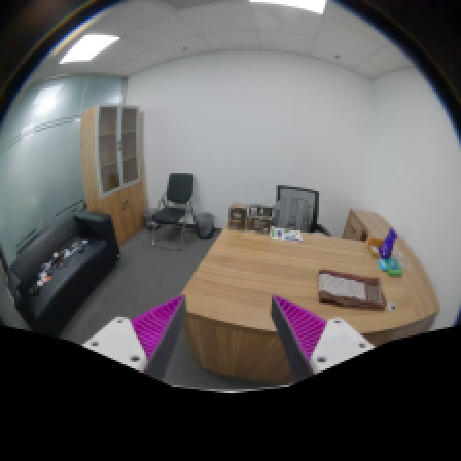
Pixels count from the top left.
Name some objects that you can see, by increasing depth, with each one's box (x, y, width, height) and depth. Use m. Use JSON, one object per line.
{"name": "cardboard box", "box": [249, 204, 25, 14], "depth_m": 1.004}
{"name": "cardboard box", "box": [228, 202, 19, 28], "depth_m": 1.029}
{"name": "cardboard box", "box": [247, 216, 25, 19], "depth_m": 1.037}
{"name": "colorful paper booklet", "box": [270, 226, 33, 15], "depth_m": 1.072}
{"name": "black mesh office chair", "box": [274, 185, 57, 52], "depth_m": 1.454}
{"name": "wooden cabinet", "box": [342, 210, 28, 31], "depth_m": 1.454}
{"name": "wooden cabinet", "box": [80, 105, 64, 140], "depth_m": 1.499}
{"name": "black mesh office chair", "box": [152, 173, 41, 78], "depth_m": 2.220}
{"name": "black trash bin", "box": [196, 214, 18, 25], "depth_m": 2.300}

